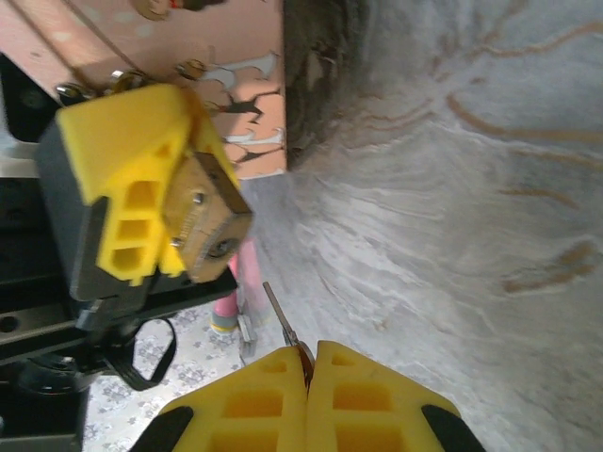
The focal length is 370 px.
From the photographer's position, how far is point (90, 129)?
0.105 metres

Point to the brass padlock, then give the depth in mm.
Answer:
(209, 218), 99 mm

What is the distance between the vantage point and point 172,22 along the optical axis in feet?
0.355

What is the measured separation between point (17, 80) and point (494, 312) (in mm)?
190

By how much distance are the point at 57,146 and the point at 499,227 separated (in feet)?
0.419

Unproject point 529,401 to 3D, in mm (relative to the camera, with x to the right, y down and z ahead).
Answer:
(51, 40, 83)

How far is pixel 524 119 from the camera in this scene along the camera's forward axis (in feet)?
0.249

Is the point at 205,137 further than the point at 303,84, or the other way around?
the point at 303,84

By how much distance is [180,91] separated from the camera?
0.359 feet

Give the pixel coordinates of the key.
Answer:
(280,317)

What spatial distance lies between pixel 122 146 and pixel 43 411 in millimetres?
189

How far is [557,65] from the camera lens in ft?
0.224

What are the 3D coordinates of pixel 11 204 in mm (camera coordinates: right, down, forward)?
(-109, -8, 136)

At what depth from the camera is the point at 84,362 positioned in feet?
0.577

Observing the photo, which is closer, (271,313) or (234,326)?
(271,313)

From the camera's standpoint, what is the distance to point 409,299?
4.95 inches

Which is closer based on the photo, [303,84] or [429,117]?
[429,117]

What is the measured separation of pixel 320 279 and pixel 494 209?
13.5cm

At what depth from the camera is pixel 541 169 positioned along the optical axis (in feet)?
0.241
